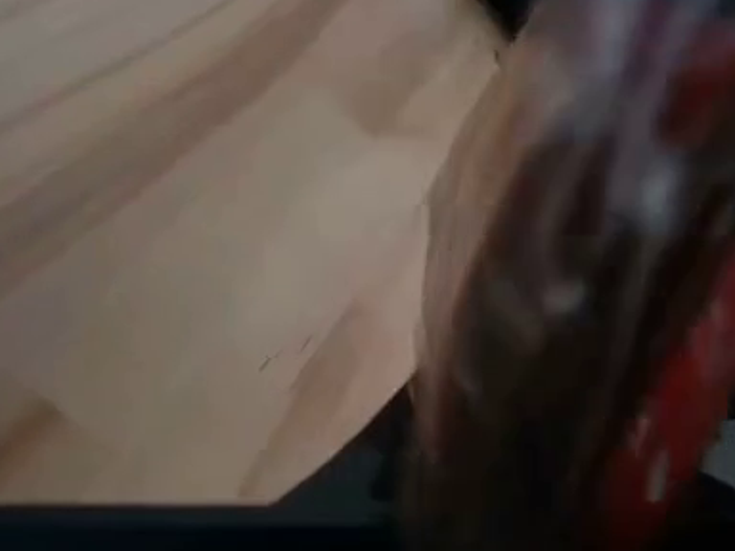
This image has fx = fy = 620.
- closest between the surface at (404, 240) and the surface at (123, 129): the surface at (123, 129)
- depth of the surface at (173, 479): 243 mm
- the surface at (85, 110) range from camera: 275 mm
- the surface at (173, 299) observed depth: 269 mm
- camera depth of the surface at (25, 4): 276 mm
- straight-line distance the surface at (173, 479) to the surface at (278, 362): 69 mm
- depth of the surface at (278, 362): 290 mm
